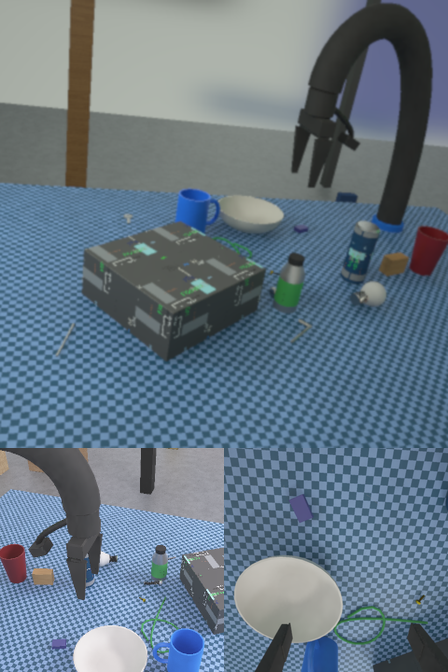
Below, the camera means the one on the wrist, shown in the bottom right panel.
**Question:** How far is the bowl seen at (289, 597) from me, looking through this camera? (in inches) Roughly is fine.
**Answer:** 12 in

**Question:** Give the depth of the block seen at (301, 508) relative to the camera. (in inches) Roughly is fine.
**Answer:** 9 in

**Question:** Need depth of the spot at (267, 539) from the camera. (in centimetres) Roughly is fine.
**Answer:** 26 cm

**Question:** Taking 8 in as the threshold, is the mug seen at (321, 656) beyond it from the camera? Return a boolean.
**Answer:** True

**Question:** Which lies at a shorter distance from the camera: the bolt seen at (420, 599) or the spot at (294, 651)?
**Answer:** The bolt seen at (420, 599)

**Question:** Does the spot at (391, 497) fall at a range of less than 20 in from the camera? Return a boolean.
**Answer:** True

